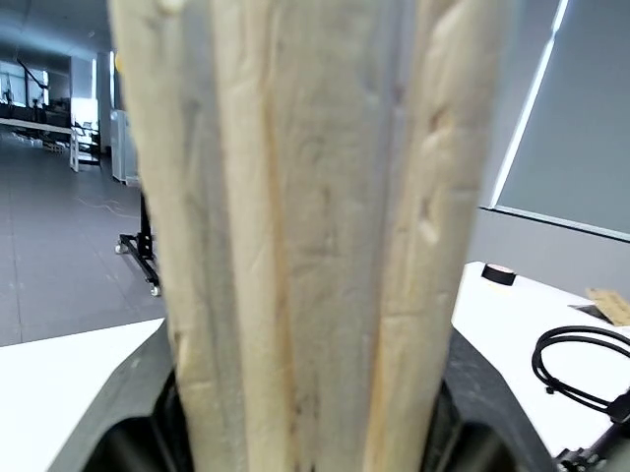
<question>Of point (31, 422) and point (39, 370), which is a longer way from the camera?</question>
<answer>point (39, 370)</answer>
<question>Out of point (624, 434) and point (43, 353), which is closer in?</question>
<answer>point (624, 434)</answer>
<question>In three-dimensional space, how far apart are point (6, 435) and point (265, 205)?</question>
<answer>38.3 cm</answer>
<question>Depth-wise, how much farther is point (6, 435) than point (306, 245)?</question>
<answer>21.1 cm</answer>
<question>From this vantage point, how far off is point (265, 205)?</question>
<answer>4.6 cm</answer>
<question>Find the real distance, not the image one, between point (306, 245) and point (39, 370).</question>
<answer>44.1 cm</answer>
<question>Please estimate how far point (624, 434) lies from point (31, 422).</question>
<answer>48.7 cm</answer>
